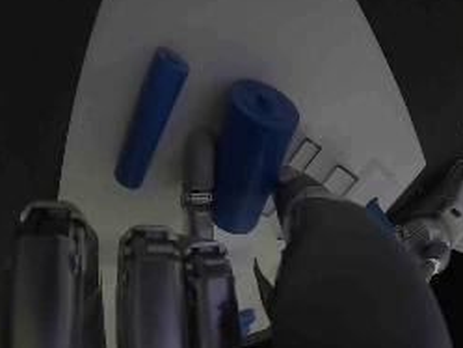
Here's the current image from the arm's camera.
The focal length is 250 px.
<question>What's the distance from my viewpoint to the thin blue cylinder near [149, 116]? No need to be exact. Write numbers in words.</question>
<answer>nine centimetres</answer>
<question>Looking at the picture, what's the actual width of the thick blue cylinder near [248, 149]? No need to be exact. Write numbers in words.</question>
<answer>three centimetres</answer>
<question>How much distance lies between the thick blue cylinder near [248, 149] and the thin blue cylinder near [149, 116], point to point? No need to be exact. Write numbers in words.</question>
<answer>four centimetres</answer>
